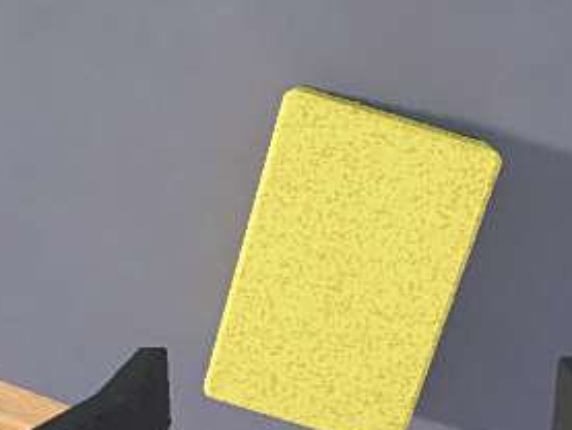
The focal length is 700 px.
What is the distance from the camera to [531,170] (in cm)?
24.9

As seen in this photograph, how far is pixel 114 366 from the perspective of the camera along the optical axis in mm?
290

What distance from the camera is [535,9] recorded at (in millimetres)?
237

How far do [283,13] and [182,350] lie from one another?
136mm

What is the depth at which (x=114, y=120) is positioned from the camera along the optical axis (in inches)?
10.51

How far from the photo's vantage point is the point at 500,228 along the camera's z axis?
0.255 metres

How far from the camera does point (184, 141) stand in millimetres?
265

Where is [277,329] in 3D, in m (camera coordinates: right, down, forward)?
(-0.003, 0.039, 0.242)

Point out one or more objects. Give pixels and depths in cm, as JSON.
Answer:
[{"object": "sponge", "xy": [350, 267], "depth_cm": 23.3}]

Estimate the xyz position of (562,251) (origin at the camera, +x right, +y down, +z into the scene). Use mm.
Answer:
(103, 14, 254)

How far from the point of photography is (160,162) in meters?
0.268

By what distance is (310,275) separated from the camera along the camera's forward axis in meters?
0.236

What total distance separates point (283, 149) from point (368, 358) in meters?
0.077
